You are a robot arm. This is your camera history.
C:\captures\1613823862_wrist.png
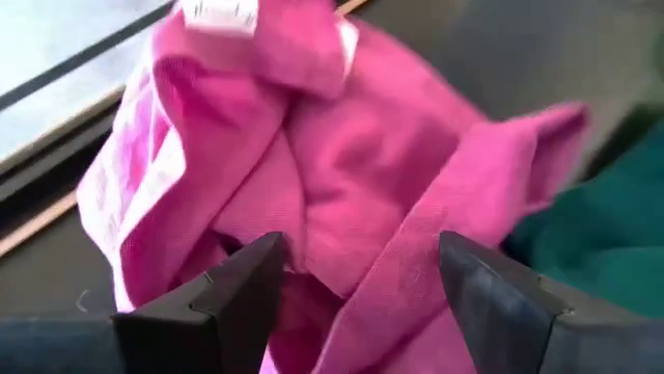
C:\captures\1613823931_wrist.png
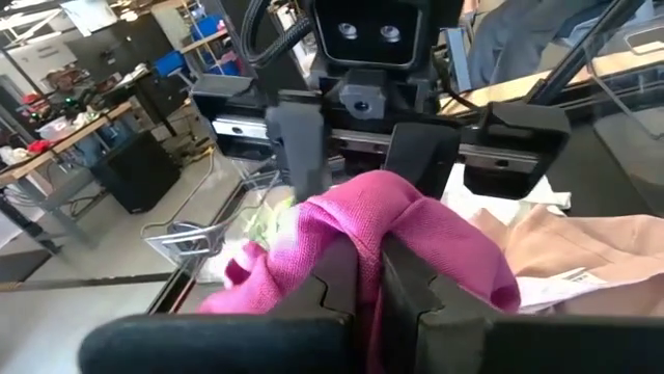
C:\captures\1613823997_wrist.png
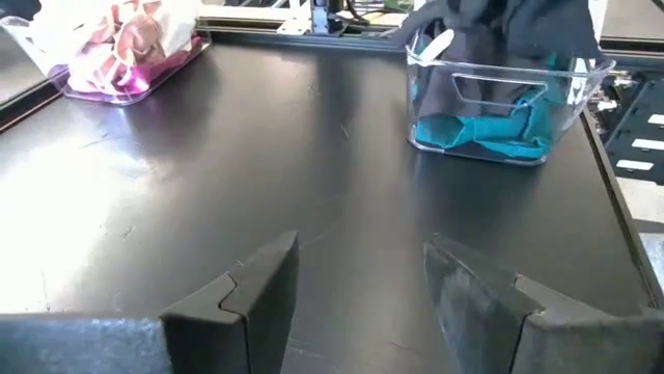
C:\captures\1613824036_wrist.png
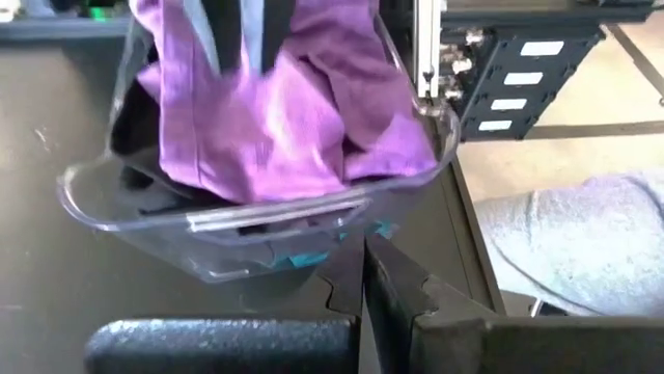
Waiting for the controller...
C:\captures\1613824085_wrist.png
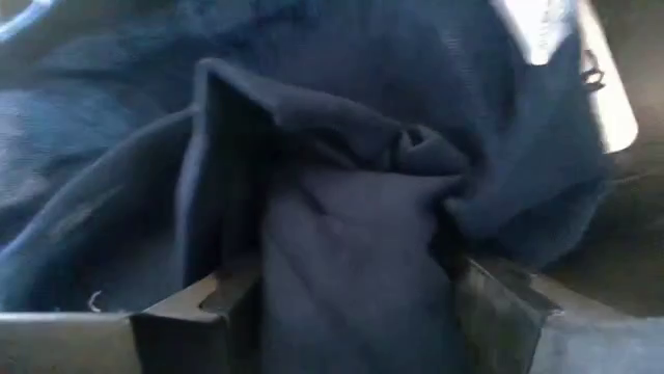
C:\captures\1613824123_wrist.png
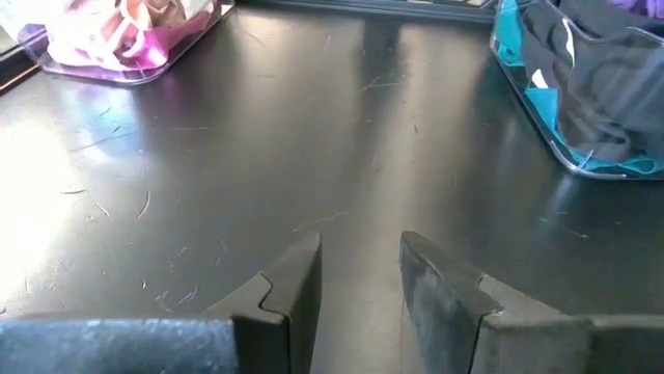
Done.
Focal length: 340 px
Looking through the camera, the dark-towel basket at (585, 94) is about 234 mm away.
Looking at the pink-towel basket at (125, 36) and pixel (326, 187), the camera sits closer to pixel (326, 187).
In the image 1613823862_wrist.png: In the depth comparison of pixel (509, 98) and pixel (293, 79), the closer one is pixel (293, 79).
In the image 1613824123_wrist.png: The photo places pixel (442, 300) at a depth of 75 mm.
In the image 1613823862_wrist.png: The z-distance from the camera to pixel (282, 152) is 114 mm.
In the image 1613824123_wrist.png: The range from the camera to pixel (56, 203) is 246 mm.
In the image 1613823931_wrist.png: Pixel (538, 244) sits 270 mm from the camera.
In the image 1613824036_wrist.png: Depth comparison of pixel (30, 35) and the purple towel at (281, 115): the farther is pixel (30, 35).
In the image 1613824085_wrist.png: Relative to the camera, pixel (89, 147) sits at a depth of 128 mm.
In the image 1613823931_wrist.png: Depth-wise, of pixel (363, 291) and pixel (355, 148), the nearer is pixel (363, 291).
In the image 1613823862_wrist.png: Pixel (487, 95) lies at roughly 183 mm from the camera.
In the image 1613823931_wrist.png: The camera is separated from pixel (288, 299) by 64 mm.
